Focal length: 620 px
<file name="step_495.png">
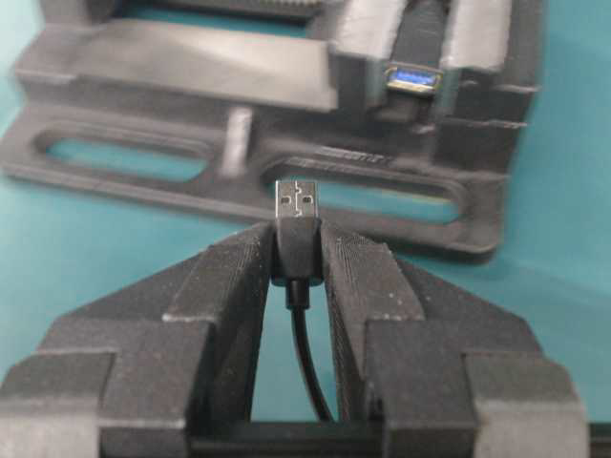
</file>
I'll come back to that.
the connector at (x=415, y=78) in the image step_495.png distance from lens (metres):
0.191
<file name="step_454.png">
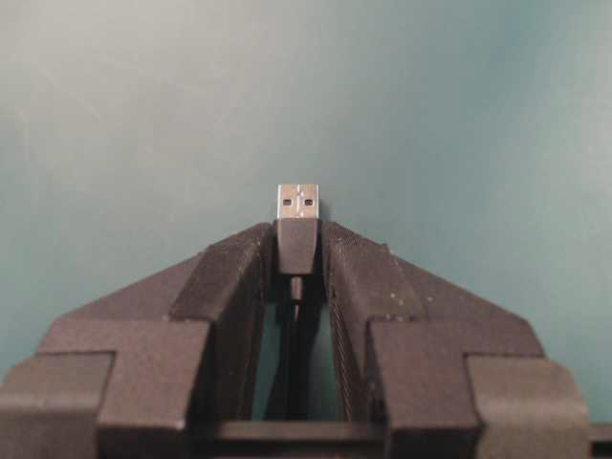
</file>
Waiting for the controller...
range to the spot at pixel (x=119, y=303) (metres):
0.093
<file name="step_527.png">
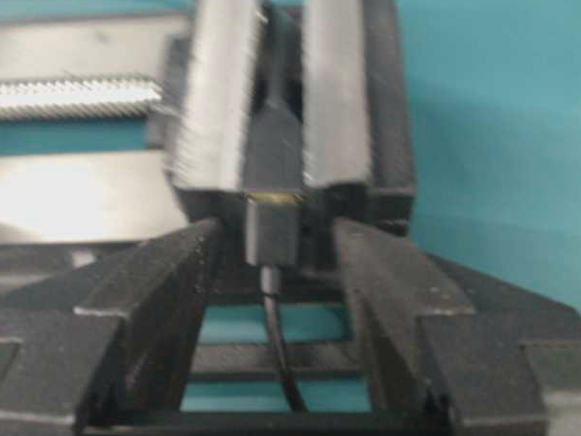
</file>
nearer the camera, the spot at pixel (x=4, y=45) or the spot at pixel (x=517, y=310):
spot at pixel (x=517, y=310)
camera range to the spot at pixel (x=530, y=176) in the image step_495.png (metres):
0.230
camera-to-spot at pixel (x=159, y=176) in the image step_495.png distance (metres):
0.237
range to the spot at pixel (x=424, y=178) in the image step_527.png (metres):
0.227
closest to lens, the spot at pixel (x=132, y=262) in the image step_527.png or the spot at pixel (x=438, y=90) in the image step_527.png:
spot at pixel (x=132, y=262) in the image step_527.png
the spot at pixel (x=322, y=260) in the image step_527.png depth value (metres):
0.181
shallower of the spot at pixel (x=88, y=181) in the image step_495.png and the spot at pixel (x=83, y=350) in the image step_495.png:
spot at pixel (x=83, y=350) in the image step_495.png
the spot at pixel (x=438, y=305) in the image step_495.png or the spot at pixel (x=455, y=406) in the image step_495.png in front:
spot at pixel (x=455, y=406) in the image step_495.png
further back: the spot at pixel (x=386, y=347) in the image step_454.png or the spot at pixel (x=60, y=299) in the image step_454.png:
spot at pixel (x=60, y=299) in the image step_454.png
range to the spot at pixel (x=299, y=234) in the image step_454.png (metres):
0.161
